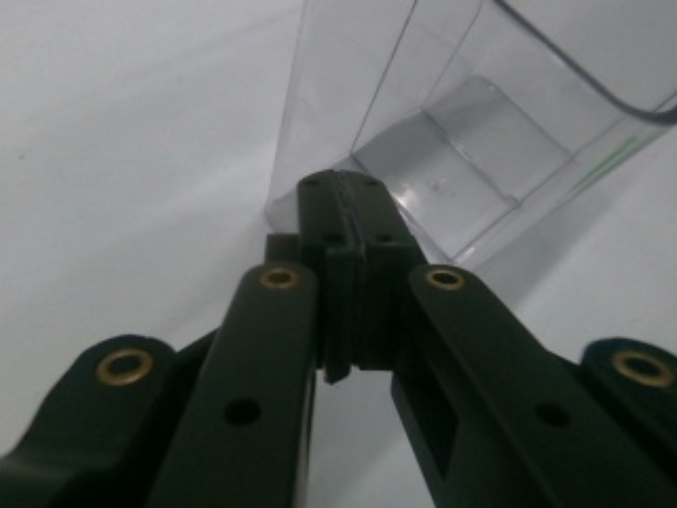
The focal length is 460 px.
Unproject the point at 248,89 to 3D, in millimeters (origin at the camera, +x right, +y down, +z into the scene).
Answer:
(-35, -63, 174)

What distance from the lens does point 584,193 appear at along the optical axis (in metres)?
0.192

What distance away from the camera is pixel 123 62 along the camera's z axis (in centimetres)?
16.5

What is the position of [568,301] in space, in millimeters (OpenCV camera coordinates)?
(80, 17, 167)

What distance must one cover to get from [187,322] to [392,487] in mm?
73

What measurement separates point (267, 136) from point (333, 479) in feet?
0.378

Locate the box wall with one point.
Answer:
(354, 96)

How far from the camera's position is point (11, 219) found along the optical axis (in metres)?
0.130

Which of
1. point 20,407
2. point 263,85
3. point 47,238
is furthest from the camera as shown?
point 263,85

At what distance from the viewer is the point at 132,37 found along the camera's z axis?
172 millimetres

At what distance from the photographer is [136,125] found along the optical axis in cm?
15.5

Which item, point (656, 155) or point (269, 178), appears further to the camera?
point (656, 155)

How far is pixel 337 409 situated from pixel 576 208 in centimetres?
12.5

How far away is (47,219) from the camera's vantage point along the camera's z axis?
13.3 centimetres

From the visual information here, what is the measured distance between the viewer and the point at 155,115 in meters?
0.159

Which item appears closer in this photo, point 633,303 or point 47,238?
point 47,238

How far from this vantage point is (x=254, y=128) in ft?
0.548

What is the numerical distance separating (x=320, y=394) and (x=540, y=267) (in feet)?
0.307
